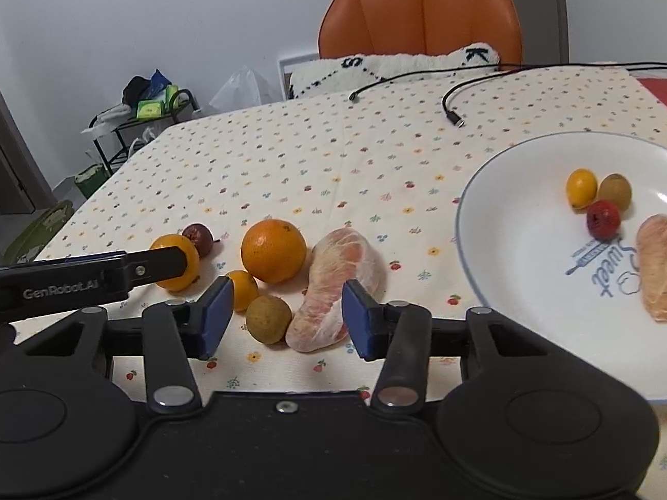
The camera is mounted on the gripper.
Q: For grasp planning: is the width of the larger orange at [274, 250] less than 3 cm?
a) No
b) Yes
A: a)
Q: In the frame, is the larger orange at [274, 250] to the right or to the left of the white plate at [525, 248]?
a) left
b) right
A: a)
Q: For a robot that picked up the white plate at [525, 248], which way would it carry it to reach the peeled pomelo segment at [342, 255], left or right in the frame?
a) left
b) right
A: a)
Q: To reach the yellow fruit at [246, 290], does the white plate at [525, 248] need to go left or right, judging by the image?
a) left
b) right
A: a)
